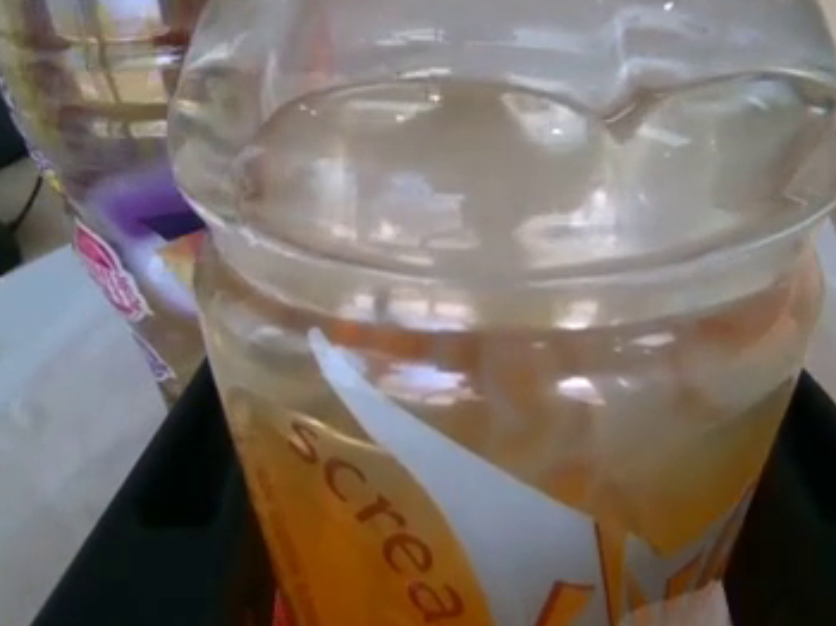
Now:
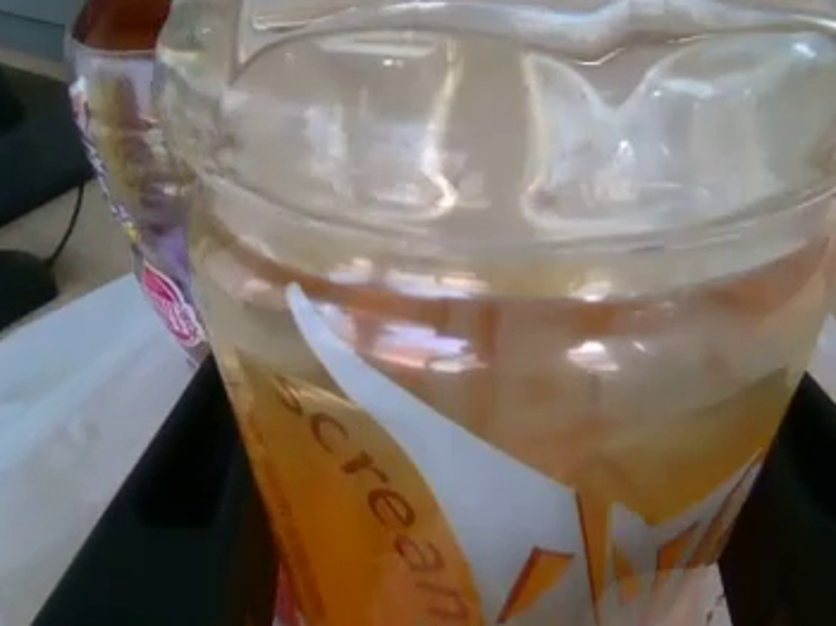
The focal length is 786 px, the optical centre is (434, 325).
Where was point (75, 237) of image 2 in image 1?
[40, 199]
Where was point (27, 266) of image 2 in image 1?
out of view
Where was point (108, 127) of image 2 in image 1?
[21, 43]
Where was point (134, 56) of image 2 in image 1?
out of view
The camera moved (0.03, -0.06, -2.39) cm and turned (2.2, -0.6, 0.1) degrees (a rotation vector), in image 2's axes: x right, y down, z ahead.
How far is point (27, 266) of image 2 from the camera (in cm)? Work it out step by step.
In image 1: out of view, so can't triangulate
Depth ≈ 35.3 cm
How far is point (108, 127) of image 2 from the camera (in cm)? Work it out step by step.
In image 1: (21, 43)
Lens distortion: small
With the camera's turn undone = (21, 43) rotated by (-2.2, 0.6, -0.1) degrees = (36, 79)
Disparity in x = 36 - 108 = -72 px
Pixels from centre = 36 - 434 = -398 px
Depth = (focal length * move right - pixels from centre * move ahead) / disparity = (786 * 0.03 - (-398) * (-2.39)) / (-72) = (23.58 - 951.22) / (-72) = -927.64 / (-72) = 12.9 cm
